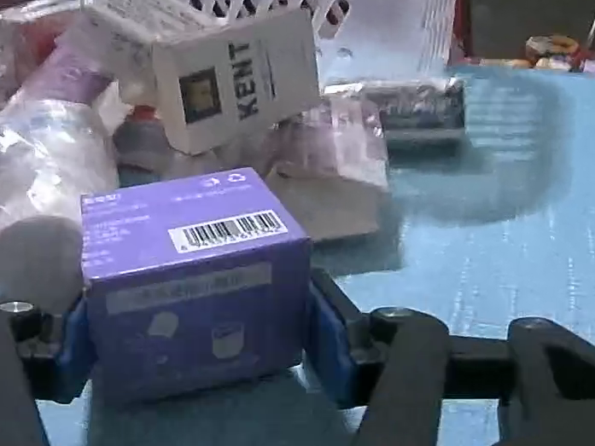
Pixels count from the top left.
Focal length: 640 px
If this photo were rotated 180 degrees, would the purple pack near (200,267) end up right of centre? yes
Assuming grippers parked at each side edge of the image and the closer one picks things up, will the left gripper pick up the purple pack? yes
